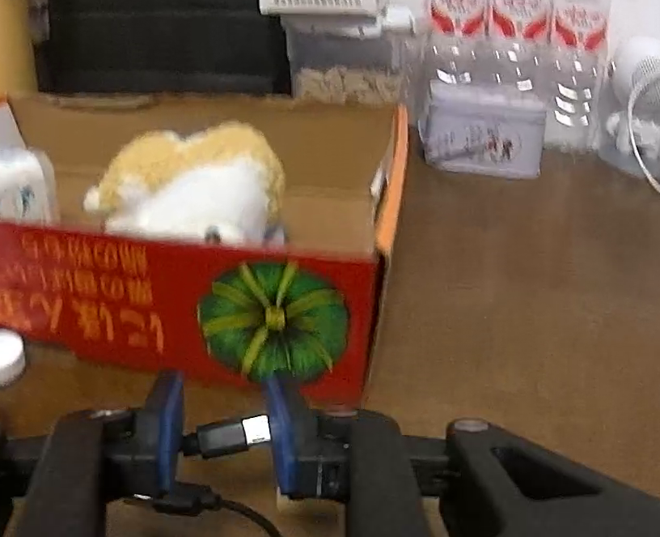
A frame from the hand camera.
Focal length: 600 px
1. How far does the camera sit from pixel (413, 377)? Use centimeters. No need to be exact.
About 27 centimetres
2. Measure how far pixel (412, 148) and pixel (291, 308) are from each other. Use centimeters. No need to be exact.
About 36 centimetres
3. What's the as-the-crow-flies distance from pixel (17, 108) to pixel (413, 377)? Use centimeters. No need to be exact.
About 39 centimetres
4. I'd like to know the distance between pixel (425, 225) and pixel (430, 411). Use centimeters. No need to be exact.
About 19 centimetres
5. i need the depth for pixel (430, 411)
Use centimeters. No need to be exact.
About 25 centimetres
6. Can you tell how far pixel (412, 148) is from the camera? Use centimeters. No need to be exact.
About 55 centimetres
7. In this picture, how far from the camera is pixel (17, 108)? Use centimeters. No need to be exact.
About 45 centimetres
8. Give the depth of pixel (291, 308) relative to the camera. Use centimeters. No need to be exact.
About 23 centimetres
